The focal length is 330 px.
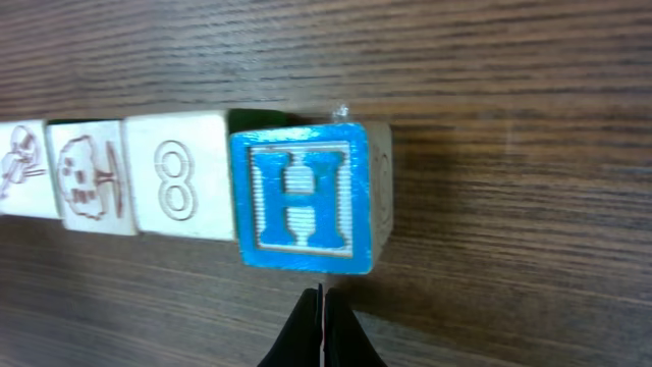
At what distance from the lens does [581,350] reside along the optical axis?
0.261ft

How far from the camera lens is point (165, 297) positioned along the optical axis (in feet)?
0.412

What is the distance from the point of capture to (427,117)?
0.083 metres

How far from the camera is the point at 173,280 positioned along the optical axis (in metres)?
0.123

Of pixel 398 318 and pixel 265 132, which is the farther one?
pixel 398 318

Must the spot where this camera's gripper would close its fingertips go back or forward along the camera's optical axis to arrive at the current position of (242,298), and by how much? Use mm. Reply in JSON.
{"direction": "forward", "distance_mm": 18}

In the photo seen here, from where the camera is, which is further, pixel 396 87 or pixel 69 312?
pixel 69 312

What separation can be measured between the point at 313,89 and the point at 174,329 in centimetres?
10.5

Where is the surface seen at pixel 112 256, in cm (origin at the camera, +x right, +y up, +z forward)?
(-8.5, -3.0, 13.3)

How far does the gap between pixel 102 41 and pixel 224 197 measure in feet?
0.293

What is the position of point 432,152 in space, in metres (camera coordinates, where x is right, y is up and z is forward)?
(0.028, 0.008, 0.084)

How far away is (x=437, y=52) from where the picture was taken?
0.080 m

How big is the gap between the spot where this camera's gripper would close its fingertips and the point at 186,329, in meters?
0.063

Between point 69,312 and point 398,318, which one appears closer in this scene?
point 398,318

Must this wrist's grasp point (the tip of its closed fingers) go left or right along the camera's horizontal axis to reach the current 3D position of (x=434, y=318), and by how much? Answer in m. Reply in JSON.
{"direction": "right", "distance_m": 0.031}

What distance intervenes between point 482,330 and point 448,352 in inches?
0.45

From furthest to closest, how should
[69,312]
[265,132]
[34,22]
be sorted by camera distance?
[69,312]
[34,22]
[265,132]

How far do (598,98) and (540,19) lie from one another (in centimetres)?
2.1

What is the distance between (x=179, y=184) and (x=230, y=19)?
53 millimetres

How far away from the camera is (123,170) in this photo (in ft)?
0.265

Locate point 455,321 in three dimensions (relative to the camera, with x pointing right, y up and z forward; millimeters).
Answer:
(36, -38, 89)

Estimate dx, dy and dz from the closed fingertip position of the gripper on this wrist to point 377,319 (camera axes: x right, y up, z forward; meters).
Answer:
(0.016, -0.005, 0.002)

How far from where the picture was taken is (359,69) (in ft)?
0.284

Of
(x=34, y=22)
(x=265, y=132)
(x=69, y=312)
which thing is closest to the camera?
(x=265, y=132)

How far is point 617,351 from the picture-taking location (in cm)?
7.7

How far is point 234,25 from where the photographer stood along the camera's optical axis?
97 mm

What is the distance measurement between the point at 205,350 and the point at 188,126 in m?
0.092
